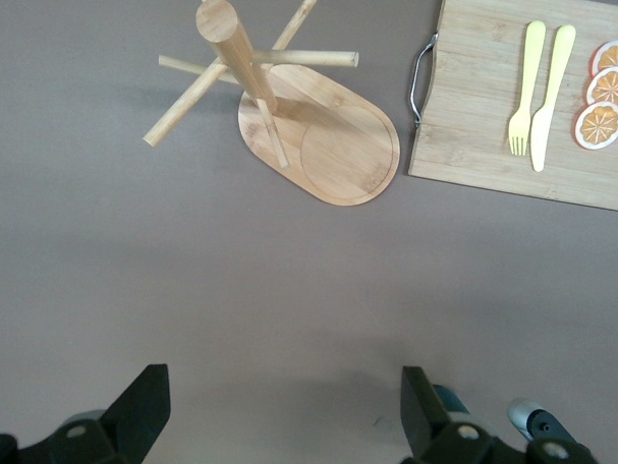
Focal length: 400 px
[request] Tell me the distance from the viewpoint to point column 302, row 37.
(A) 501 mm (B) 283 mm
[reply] A
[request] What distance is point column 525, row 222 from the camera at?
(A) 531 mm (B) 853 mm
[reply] A
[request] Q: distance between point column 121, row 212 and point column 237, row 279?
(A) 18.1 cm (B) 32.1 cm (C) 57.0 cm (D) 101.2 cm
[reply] A
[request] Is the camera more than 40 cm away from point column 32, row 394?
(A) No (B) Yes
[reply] B
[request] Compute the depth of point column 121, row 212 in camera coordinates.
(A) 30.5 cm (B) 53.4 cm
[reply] B
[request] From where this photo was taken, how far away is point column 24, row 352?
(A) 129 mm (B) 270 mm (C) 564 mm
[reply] C
